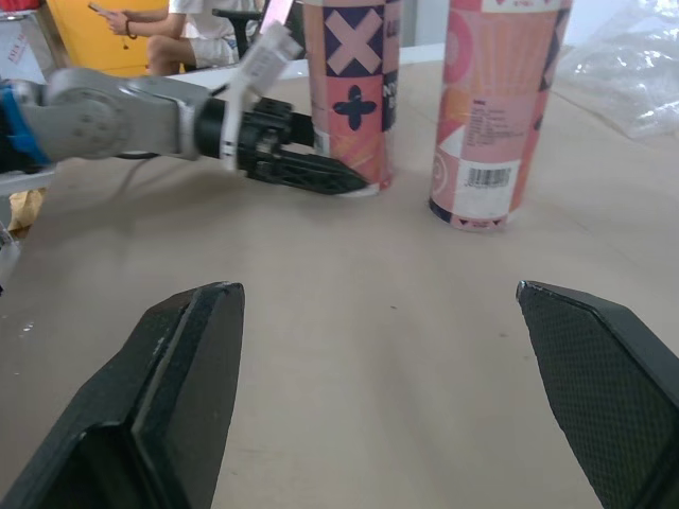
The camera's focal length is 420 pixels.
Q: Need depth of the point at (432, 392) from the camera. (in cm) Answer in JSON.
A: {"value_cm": 18.8}
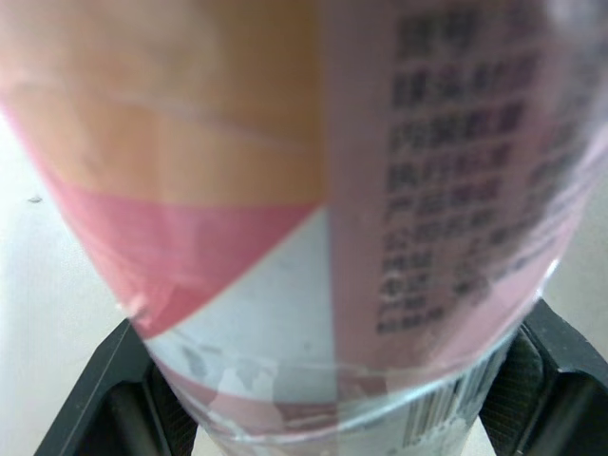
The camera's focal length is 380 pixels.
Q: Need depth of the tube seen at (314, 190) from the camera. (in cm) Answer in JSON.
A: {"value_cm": 4.2}
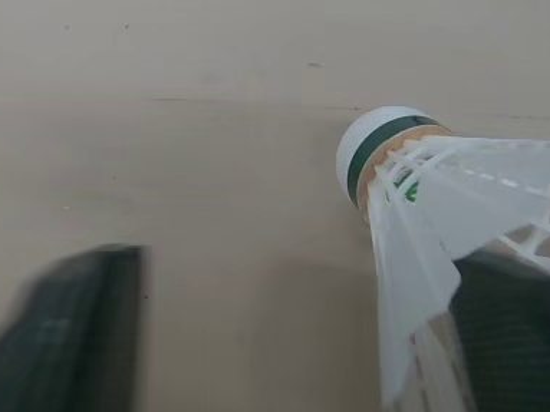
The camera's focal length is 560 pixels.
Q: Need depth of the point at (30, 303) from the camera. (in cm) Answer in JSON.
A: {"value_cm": 6.8}
